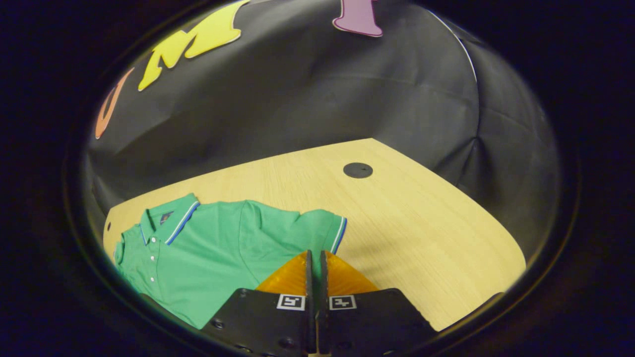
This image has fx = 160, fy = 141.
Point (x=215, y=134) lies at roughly 31.2 cm from the camera.
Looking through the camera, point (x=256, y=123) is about 33.2 cm away.
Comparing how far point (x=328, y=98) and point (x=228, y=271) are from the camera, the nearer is point (x=228, y=271).
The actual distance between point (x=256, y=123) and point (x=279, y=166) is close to 13.8 cm.
